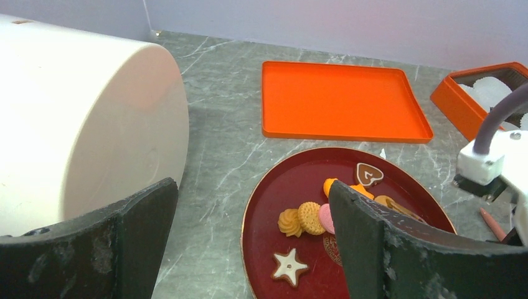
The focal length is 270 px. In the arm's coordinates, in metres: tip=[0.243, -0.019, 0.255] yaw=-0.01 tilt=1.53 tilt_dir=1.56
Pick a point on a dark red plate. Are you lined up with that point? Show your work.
Dark red plate: at (288, 187)
Where the gripper would land if it went straight down: (241, 277)
Gap right in the picture ≈ 0.067 m
Gap up in the picture ≈ 0.133 m
Picture right, in the arm's axes = (cos(yaw), sin(yaw)) = (cos(-0.01), sin(-0.01)) = (1.000, -0.010)
Picture up, in the arm's axes = (-sin(yaw), cos(yaw)) = (0.010, 1.000)
Move = gap right × picture right + gap up × picture up = 0.067 × (1.000, -0.010) + 0.133 × (0.010, 1.000) = (0.068, 0.132) m
Target = tip + move = (0.243, -0.019) + (0.068, 0.132) = (0.311, 0.113) m
Length of the move = √(0.068² + 0.132²) = 0.148 m
Lined up (within 0.02 m)? 0.148 ≥ 0.02, so no
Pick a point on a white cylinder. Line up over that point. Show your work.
White cylinder: at (94, 112)
Where the gripper would land if it went straight down: (241, 277)
Gap right in the picture ≈ -0.108 m
Gap up in the picture ≈ 0.051 m
Picture right, in the arm's axes = (cos(yaw), sin(yaw)) = (cos(-0.01), sin(-0.01)) = (1.000, -0.010)
Picture up, in the arm's axes = (-sin(yaw), cos(yaw)) = (0.010, 1.000)
Move = gap right × picture right + gap up × picture up = -0.108 × (1.000, -0.010) + 0.051 × (0.010, 1.000) = (-0.107, 0.052) m
Target = tip + move = (0.243, -0.019) + (-0.107, 0.052) = (0.136, 0.033) m
Length of the move = √((-0.107)² + 0.052²) = 0.119 m
Lined up already (within 0.02 m)? 0.119 ≥ 0.02, so no
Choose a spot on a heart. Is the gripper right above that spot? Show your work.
Heart: at (369, 174)
Where the gripper would land if it went straight down: (241, 277)
Gap right in the picture ≈ 0.198 m
Gap up in the picture ≈ 0.156 m
Picture right, in the arm's axes = (cos(yaw), sin(yaw)) = (cos(-0.01), sin(-0.01)) = (1.000, -0.010)
Picture up, in the arm's axes = (-sin(yaw), cos(yaw)) = (0.010, 1.000)
Move = gap right × picture right + gap up × picture up = 0.198 × (1.000, -0.010) + 0.156 × (0.010, 1.000) = (0.200, 0.154) m
Target = tip + move = (0.243, -0.019) + (0.200, 0.154) = (0.443, 0.135) m
Length of the move = √(0.200² + 0.154²) = 0.252 m
Lined up (within 0.02 m)? 0.252 ≥ 0.02, so no
